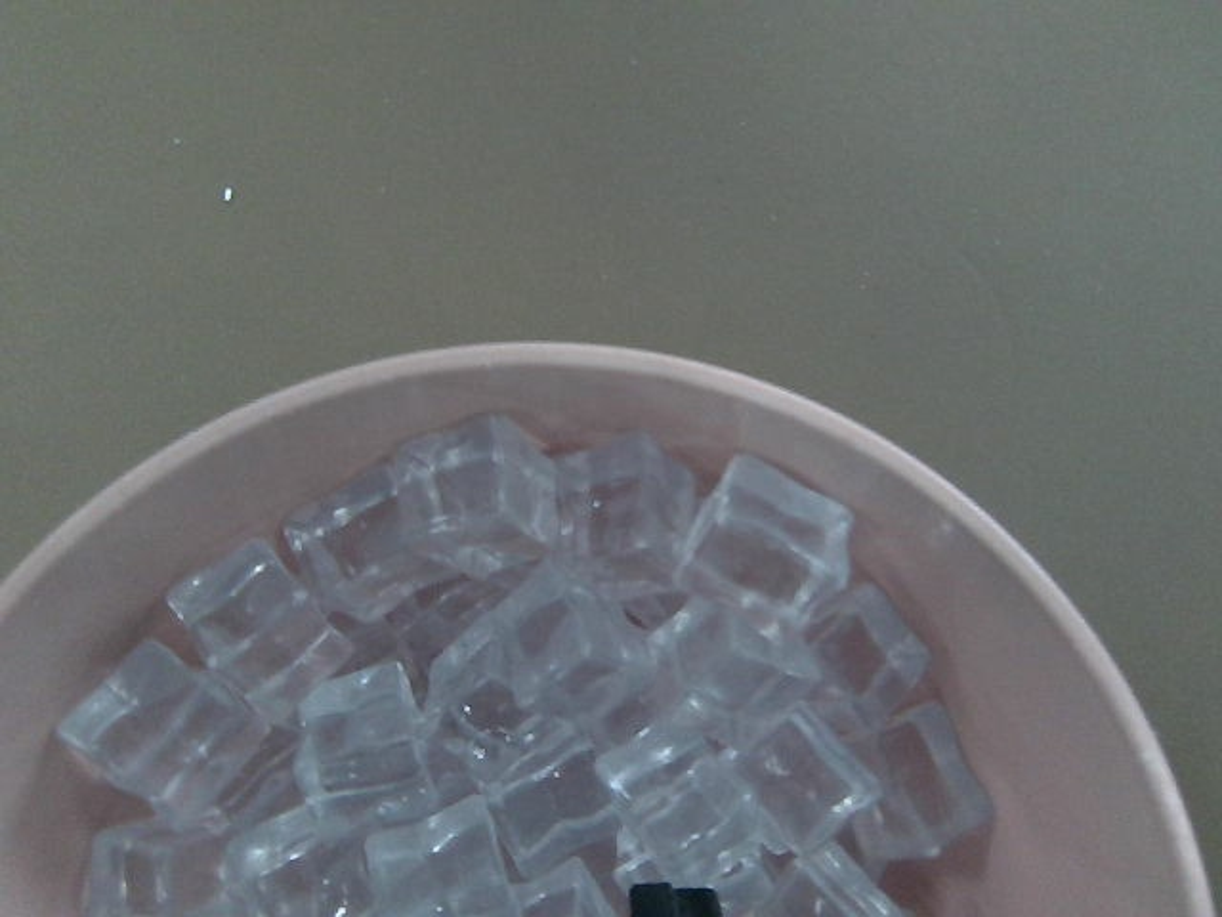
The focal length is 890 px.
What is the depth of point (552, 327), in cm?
23.1
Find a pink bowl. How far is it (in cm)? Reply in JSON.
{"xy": [1093, 831], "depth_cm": 17.8}
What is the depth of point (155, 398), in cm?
22.5
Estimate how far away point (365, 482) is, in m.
0.165
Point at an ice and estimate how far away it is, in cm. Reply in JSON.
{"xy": [260, 631], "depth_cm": 16.5}
